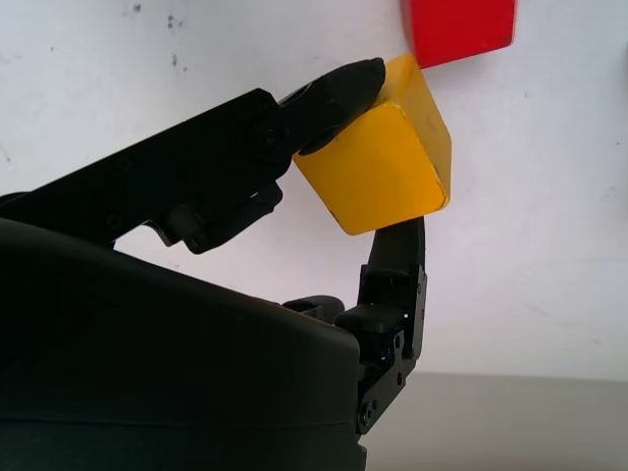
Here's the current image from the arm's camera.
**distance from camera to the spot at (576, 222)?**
Roughly 37.7 cm from the viewpoint.

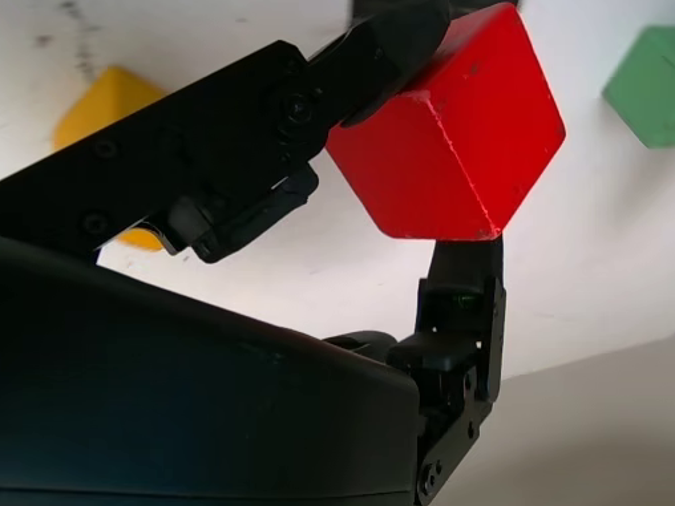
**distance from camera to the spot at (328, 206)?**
Roughly 32.4 cm from the viewpoint.

